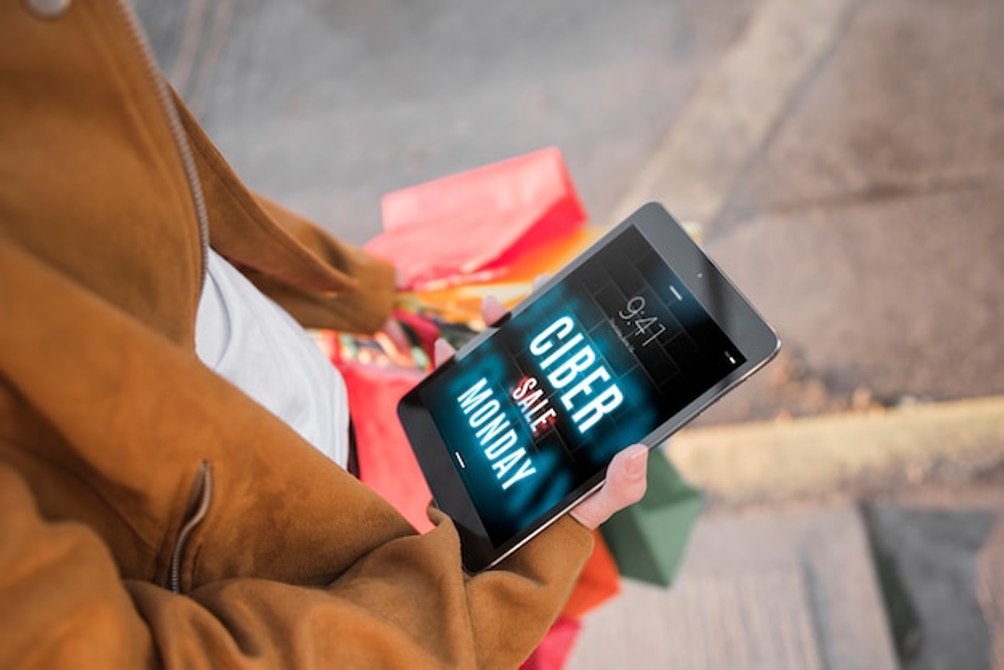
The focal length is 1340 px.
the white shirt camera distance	791 millimetres
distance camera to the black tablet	836 millimetres
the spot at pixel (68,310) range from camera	615 millimetres
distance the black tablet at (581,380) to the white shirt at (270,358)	192 millimetres
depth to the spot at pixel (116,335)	627 millimetres
